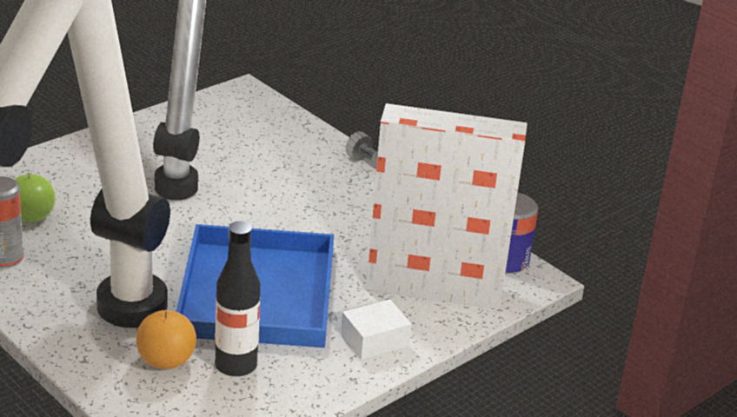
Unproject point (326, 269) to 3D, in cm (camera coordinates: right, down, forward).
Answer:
(-6.5, 9.5, 227.4)

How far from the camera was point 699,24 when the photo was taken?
2.77 metres

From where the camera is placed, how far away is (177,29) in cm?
232.2

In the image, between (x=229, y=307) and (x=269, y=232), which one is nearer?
(x=229, y=307)

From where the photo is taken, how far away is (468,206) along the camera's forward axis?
7.002ft

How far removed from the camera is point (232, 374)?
2047 millimetres

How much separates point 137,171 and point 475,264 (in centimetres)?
52.9

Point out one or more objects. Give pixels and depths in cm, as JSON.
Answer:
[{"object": "bolt", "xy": [361, 147], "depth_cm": 254.2}, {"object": "bottle", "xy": [237, 307], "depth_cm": 198.2}]

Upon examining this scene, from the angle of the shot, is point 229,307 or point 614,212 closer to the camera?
point 229,307

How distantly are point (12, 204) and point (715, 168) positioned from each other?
1.38m

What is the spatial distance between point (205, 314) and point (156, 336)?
0.529 ft

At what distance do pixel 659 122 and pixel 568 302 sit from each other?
2.25 m

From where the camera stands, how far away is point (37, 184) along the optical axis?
7.536 feet

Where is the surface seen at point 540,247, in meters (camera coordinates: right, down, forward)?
(0.445, 0.100, 3.812)

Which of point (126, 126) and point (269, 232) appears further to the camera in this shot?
point (269, 232)

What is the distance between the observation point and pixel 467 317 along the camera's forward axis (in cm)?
220.2

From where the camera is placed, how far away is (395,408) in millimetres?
3236

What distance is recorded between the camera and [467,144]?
6.823 ft
